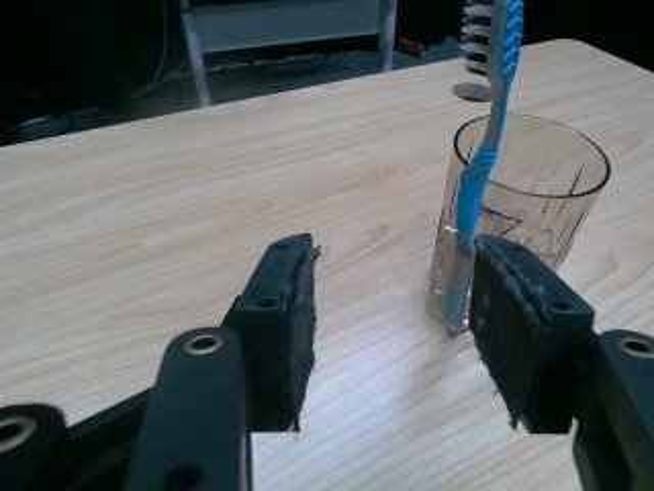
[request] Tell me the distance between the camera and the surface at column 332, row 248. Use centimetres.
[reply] 31.2 cm from the camera.
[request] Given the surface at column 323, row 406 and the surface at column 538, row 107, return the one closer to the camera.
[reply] Going with the surface at column 323, row 406.
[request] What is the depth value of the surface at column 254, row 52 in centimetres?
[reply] Somewhere near 197.3 cm.
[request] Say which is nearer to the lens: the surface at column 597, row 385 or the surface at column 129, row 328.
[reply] The surface at column 597, row 385 is in front.
